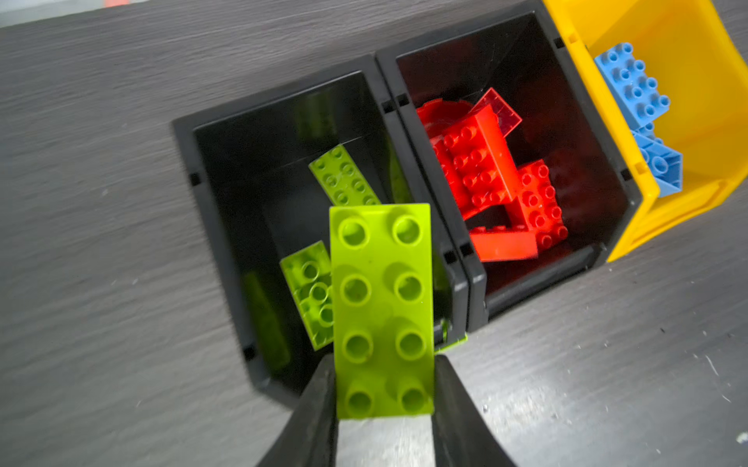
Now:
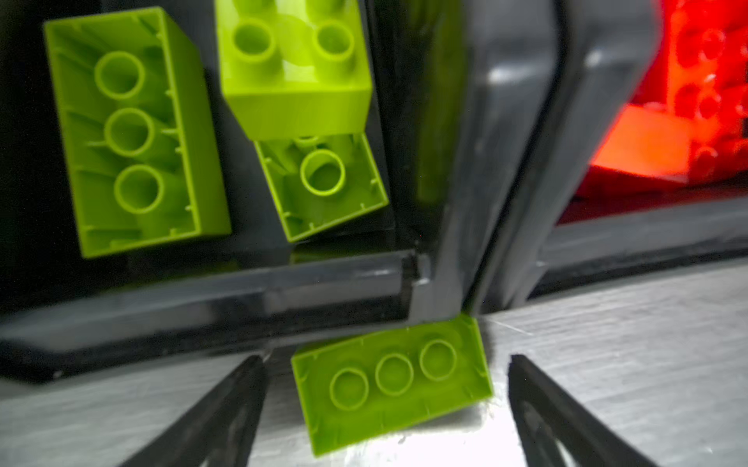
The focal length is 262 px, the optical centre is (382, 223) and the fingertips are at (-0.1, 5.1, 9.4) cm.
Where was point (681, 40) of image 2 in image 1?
[524, 196]
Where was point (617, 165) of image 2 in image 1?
[505, 257]
